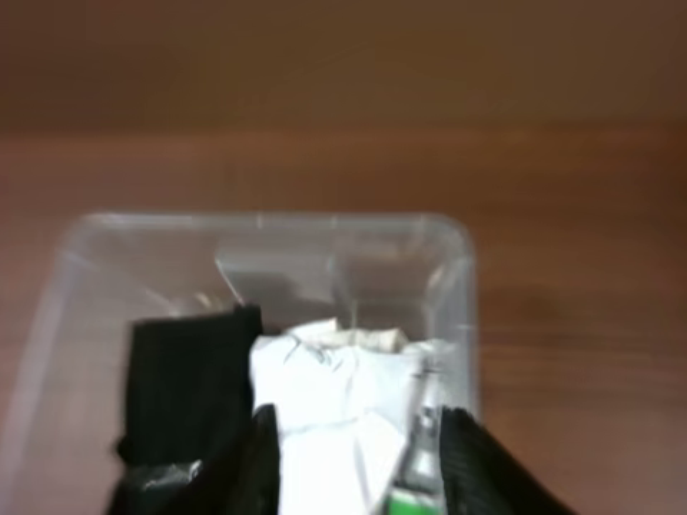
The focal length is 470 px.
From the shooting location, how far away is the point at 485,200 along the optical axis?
1.488 feet

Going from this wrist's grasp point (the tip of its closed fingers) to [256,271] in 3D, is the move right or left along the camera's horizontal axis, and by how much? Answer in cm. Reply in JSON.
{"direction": "left", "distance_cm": 7.1}

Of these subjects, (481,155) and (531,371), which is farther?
(481,155)

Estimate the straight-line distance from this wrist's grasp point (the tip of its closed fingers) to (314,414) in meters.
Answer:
0.250

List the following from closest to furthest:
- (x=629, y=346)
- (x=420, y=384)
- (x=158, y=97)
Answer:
(x=420, y=384) → (x=629, y=346) → (x=158, y=97)

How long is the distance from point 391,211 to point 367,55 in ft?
0.482

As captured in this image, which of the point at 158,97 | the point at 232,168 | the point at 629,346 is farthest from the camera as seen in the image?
the point at 232,168

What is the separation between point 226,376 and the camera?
0.346 m

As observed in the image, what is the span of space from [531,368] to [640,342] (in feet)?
0.321

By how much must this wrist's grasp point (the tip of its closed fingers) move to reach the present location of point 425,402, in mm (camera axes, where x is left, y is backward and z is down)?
(-54, -237, 70)

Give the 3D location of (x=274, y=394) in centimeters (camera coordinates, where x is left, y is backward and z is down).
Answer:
(4.9, -33.6, 9.8)

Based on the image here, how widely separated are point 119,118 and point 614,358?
20.98 inches

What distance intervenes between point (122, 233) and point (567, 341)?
365 mm

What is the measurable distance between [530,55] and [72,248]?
379mm

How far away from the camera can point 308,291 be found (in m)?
0.386

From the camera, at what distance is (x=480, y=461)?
0.219 ft

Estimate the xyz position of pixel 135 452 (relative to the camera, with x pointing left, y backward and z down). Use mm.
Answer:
(147, -336, 138)

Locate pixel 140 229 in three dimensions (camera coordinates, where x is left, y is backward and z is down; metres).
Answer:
(0.140, -0.330, -0.019)

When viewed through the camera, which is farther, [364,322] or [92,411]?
[364,322]

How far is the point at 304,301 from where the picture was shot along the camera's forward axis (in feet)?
1.317

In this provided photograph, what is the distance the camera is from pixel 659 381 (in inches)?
14.59

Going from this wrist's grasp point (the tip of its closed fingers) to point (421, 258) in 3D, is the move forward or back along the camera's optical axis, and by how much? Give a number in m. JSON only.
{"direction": "forward", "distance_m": 0.237}

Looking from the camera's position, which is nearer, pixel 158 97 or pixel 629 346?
pixel 629 346

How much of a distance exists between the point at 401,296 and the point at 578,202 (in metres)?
0.204

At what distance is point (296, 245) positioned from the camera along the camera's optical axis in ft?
1.082

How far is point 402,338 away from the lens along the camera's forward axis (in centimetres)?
39.4

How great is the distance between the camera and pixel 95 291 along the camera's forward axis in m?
0.339
